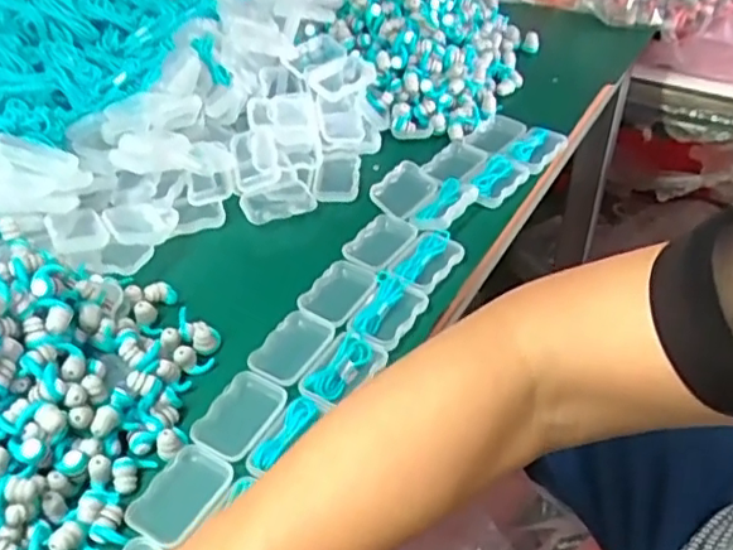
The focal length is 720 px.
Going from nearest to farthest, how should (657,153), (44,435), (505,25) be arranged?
(44,435), (505,25), (657,153)

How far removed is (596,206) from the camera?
3.224ft

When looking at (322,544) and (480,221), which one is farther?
(480,221)

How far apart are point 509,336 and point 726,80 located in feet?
2.01

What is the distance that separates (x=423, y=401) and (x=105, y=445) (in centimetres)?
20.9

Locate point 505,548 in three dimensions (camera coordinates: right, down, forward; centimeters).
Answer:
(11.0, 21.6, 57.1)

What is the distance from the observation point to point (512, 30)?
75.5 cm

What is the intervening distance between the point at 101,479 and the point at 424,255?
10.07 inches

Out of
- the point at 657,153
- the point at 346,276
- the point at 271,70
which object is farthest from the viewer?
the point at 657,153

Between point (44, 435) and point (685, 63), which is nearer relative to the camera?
point (44, 435)

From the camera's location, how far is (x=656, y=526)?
1.810 ft

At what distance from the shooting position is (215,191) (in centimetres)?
57.5

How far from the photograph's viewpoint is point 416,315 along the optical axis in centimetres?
47.8

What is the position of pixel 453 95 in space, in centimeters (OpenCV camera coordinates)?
(7.8, -16.0, 64.4)

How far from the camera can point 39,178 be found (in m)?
0.49

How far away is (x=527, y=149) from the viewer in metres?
0.60

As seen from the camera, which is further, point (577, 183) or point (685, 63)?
point (577, 183)

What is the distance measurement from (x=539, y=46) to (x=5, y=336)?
55.7 cm

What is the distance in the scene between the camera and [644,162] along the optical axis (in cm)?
88.4

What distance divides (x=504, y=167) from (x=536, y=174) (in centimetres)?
2.8

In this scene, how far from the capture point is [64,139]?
0.54 m

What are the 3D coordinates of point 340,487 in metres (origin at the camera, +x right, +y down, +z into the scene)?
(-0.010, 0.083, 0.282)
